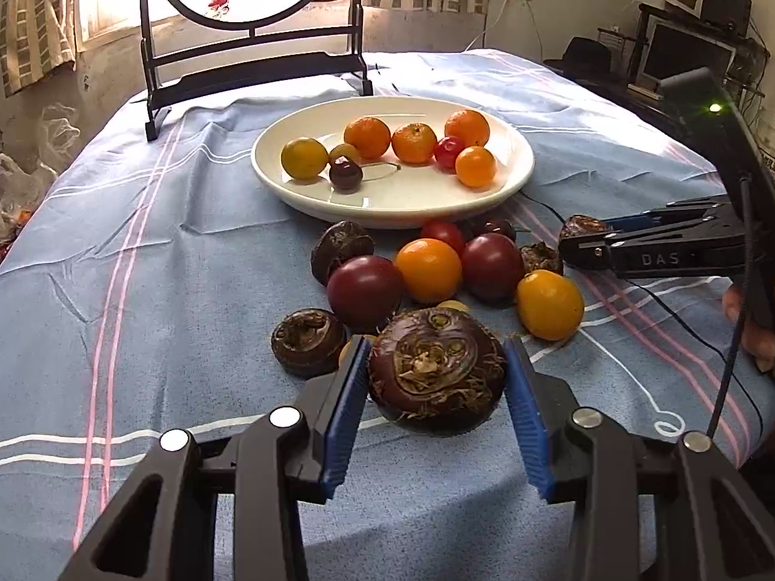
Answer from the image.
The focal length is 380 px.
sensor-to-dark fruit @ column 437, row 366 distance: 102mm
the white plate @ column 406, row 197 / the cloth @ column 132, row 308 distance: 227mm
the dark fruit @ column 437, row 366 width (real): 40mm
